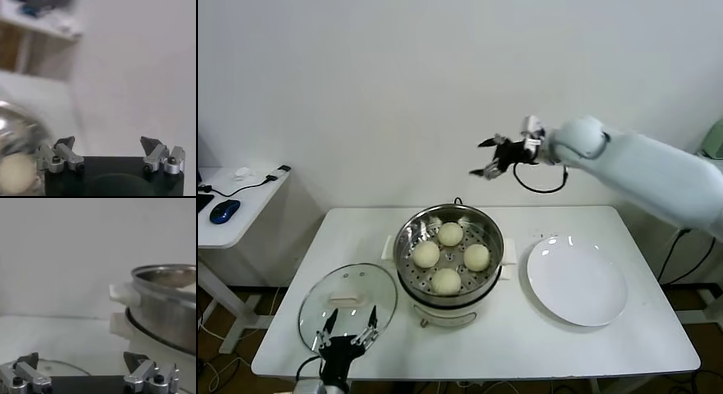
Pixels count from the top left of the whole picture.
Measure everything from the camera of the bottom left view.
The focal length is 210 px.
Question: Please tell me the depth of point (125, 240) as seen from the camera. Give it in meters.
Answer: Maybe 0.666 meters.

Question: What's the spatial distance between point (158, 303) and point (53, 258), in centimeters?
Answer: I get 46.5 centimeters.

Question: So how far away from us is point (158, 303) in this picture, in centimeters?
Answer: I'd say 28.5 centimeters.

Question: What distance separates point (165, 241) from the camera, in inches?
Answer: Around 26.4 inches.

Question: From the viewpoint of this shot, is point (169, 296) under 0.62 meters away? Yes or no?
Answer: Yes

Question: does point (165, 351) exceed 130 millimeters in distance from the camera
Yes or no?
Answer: Yes

